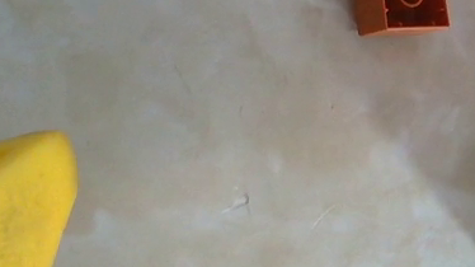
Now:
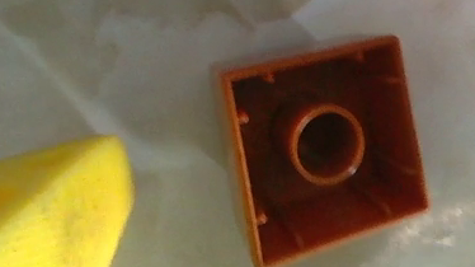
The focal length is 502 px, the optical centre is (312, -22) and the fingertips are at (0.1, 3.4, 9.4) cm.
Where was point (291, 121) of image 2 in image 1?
out of view
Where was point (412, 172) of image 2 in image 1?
[442, 9]
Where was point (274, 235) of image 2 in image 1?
[391, 19]
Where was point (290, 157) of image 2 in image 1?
out of view
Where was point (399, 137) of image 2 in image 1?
out of view
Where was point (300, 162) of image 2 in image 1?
out of view
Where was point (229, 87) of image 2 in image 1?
out of view
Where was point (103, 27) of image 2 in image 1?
out of view
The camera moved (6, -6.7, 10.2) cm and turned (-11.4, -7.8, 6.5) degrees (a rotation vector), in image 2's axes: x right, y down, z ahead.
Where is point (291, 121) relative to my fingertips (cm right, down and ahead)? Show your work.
Same point in image 1: out of view, so can't triangulate
Estimated depth: about 8.5 cm
Right of the camera = (x - centre x) * depth / focal length = (291 - 312) * 8.5 / 502 = -0.4 cm
Down from the camera = (y - centre y) * depth / focal length = (121 - (-22)) * 8.5 / 502 = 2.4 cm
From the fingertips = (right, down, depth) - fingertips = (-0.4, 2.4, 8.5) - (0.1, 3.4, 9.4) = (-0.5, -1.0, -0.9) cm
Is that point where the fingertips would close? maybe
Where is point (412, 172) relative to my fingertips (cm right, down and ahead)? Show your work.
Same point in image 1: (442, 9)
Lens distortion: small
Corrected for the turn = (442, 9) rotated by (11.4, 7.8, -6.5) degrees = (517, -112)
Shift in y = -112 - 172 = -284 px
Pixels from centre = -112 - (-22) = -90 px
Depth = (focal length * move down - pixels from centre * move ahead) / shift = (502 * (-6.7) - (-90) * 10.2) / (-284) = (-3363.4 - (-918)) / (-284) = -2445.4 / (-284) = 8.6 cm
Right of the camera = (x - centre x) * depth / focal length = (412 - 312) * 8.6 / 502 = 1.7 cm
Down from the camera = (y - centre y) * depth / focal length = (172 - (-22)) * 8.6 / 502 = 3.3 cm
From the fingertips = (right, down, depth) - fingertips = (1.7, 3.3, 8.6) - (0.1, 3.4, 9.4) = (1.6, -0.1, -0.8) cm
Is that point where the fingertips would close? yes
